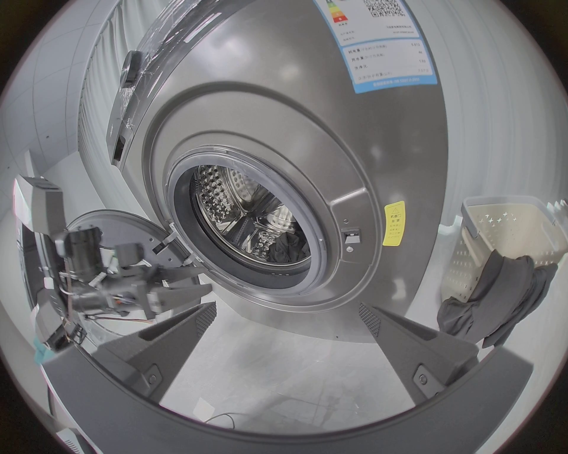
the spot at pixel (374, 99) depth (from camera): 3 inches
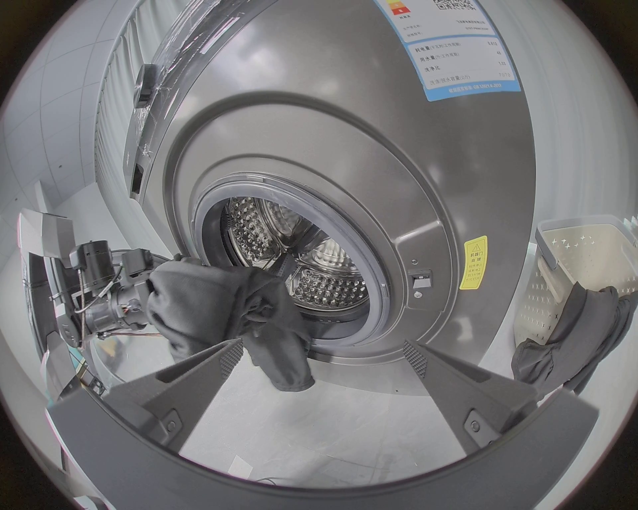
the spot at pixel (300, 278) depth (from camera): 24 inches
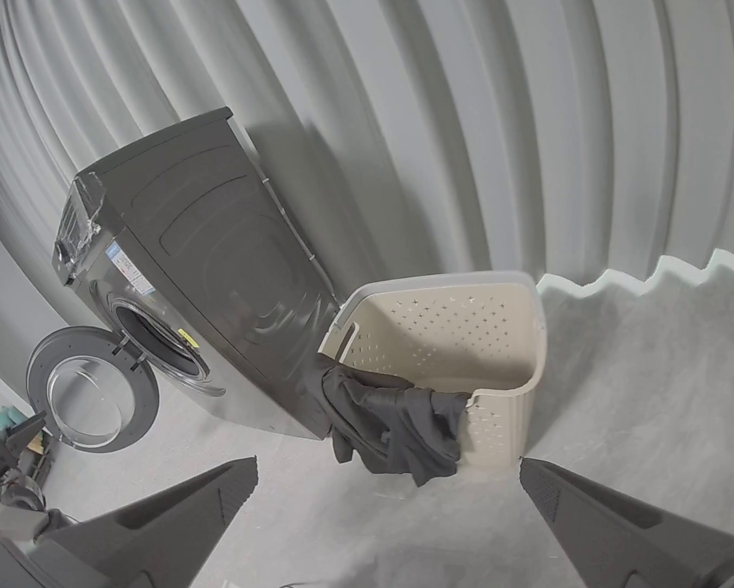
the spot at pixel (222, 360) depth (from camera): 22 inches
